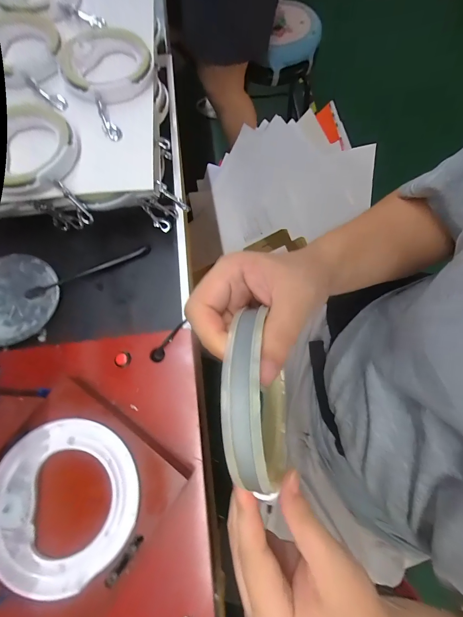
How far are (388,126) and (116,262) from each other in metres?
1.338

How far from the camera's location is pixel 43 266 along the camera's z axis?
412mm

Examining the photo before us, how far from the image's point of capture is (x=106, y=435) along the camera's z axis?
0.272m

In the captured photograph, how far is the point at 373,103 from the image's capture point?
1.049m

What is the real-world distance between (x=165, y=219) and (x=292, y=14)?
3.316ft

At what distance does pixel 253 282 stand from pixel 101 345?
8.91 inches

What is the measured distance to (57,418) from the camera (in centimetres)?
27.7

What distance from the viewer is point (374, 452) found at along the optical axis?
0.323 meters

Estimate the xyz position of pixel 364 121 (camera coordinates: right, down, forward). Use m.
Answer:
(0.533, -0.749, 1.139)

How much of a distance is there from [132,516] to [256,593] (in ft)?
0.423

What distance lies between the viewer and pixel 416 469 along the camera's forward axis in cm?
28.1

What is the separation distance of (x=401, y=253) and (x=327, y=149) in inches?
23.38

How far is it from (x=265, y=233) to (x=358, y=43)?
58.0 cm

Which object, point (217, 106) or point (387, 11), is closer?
point (387, 11)

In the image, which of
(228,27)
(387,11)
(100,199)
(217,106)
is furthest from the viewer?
(217,106)

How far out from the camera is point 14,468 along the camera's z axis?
265mm

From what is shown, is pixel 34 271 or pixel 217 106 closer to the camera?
pixel 34 271

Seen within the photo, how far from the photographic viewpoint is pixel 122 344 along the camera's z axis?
33.4 cm

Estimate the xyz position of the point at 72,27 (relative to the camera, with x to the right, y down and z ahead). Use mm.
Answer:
(-254, -449, 454)

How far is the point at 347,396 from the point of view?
36.4cm

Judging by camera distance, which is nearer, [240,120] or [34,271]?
[34,271]

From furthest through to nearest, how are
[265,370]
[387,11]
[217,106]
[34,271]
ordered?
1. [217,106]
2. [387,11]
3. [34,271]
4. [265,370]

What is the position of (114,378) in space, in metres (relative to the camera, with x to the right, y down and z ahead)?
(-0.132, 0.079, 0.320)
